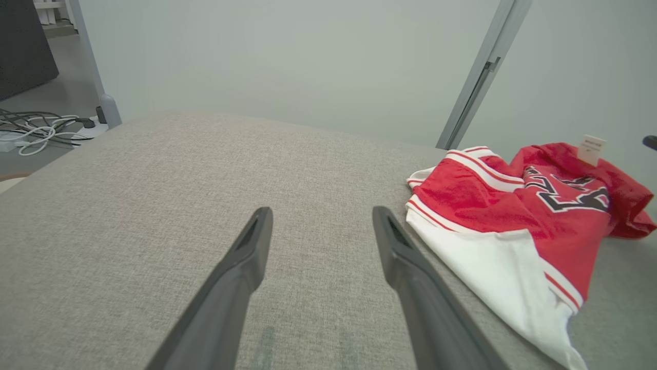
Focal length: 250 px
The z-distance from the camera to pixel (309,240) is 21.2 centimeters.
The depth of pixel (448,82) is 63.1 centimeters.
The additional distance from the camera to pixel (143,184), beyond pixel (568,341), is 8.2 centimeters.
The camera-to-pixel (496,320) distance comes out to 18.0 centimeters.
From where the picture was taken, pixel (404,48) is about 59.2 centimeters away.
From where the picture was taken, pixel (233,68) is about 64.3 centimeters away.
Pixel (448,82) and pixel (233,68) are 55.0 centimeters apart.
